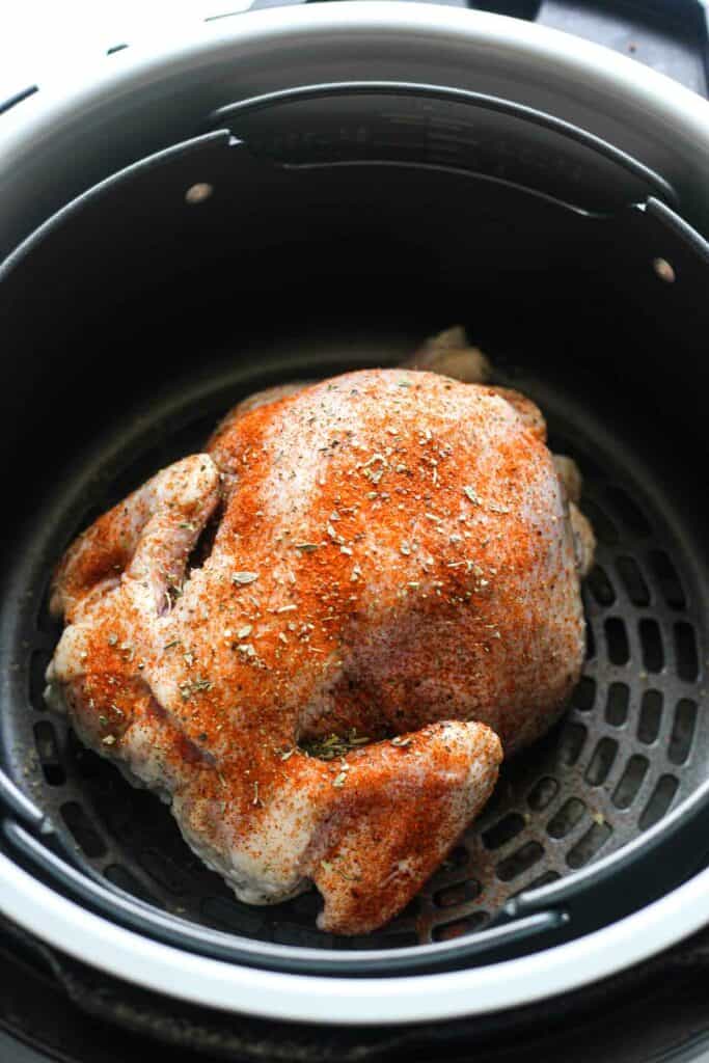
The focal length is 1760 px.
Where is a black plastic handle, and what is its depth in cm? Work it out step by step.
Position in the image: (451, 97)
Edges: (212, 113), (674, 189)
Size in pixels = sqrt((674 - 212)^2 + (189 - 113)^2) = 468 px
Real size: about 14.9 cm
Distance from the camera = focal length * real size / size in pixels = 1760 * 14.9 / 468 = 56.0 cm
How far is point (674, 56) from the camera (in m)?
0.61
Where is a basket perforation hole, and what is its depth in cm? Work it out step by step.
Position in the image: (682, 732)
Edges: (676, 763), (688, 698)
Size in pixels = sqrt((688 - 676)^2 + (763 - 698)^2) = 66 px
Real size: about 2.3 cm
Distance from the camera = focal length * real size / size in pixels = 1760 * 2.3 / 66 = 61.3 cm
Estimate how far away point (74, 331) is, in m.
0.62
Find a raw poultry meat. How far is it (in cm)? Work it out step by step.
Position in the image: (331, 628)
Edges: (179, 824), (519, 394)
Size in pixels = sqrt((519 - 179)^2 + (824 - 394)^2) = 548 px
Real size: about 16.7 cm
Distance from the camera = focal length * real size / size in pixels = 1760 * 16.7 / 548 = 53.6 cm
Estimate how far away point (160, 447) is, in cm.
66.2
